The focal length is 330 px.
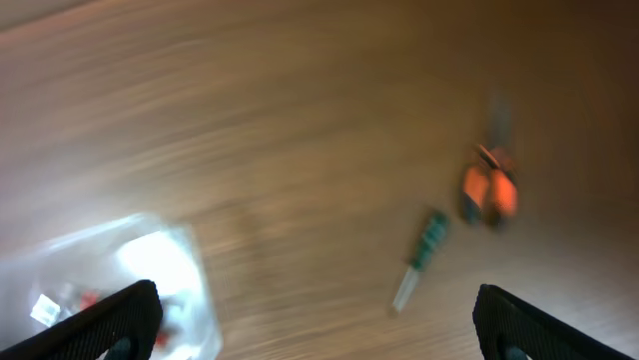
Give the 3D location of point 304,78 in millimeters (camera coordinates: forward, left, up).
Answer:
(430, 17, 133)

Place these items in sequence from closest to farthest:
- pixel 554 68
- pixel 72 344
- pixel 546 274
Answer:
pixel 72 344, pixel 546 274, pixel 554 68

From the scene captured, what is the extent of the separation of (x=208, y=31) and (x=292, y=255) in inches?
12.74

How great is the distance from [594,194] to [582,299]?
0.418 ft

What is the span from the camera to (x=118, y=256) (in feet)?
1.334

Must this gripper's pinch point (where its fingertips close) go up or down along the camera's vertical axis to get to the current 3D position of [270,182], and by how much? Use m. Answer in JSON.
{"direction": "up", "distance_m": 0.030}

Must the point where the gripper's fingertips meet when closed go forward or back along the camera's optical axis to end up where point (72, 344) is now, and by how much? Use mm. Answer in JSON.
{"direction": "back", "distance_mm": 33}

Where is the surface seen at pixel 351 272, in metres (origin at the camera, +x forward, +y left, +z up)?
(0.394, -0.043, -0.114)

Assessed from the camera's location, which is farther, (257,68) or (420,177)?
(257,68)

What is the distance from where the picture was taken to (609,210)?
39.1 cm

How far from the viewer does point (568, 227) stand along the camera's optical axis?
39.1cm

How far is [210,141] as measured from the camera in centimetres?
42.3

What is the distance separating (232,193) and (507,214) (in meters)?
0.344

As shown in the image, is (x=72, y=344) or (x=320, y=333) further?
(x=320, y=333)

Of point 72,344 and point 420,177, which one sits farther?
point 420,177

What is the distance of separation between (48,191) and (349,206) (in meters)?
0.395

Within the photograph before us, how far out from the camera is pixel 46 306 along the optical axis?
401 millimetres

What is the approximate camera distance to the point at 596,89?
413 mm

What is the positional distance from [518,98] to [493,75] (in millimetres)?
43

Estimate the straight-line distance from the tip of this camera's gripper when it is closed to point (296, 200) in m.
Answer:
0.315

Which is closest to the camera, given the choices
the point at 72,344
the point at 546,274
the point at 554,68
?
the point at 72,344

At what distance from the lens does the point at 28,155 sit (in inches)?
16.94

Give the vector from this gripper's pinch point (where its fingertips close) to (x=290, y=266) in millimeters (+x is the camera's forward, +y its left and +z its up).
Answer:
(302, 32, -72)

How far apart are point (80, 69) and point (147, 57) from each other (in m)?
0.095

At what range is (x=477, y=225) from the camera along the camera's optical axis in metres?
0.395

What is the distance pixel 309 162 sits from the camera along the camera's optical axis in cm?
41.4

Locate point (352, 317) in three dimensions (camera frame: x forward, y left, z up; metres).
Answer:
(0.386, -0.044, -0.166)
